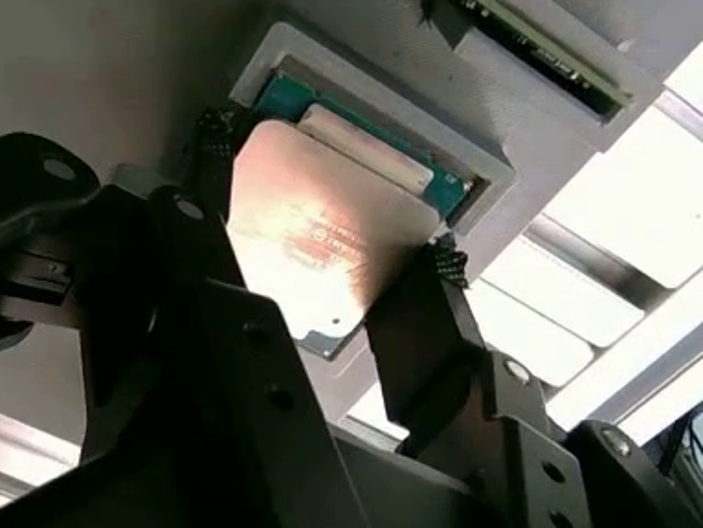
Locate any cpu and estimate the distance from the camera (meters).
=> x=312, y=248, 0.15 metres
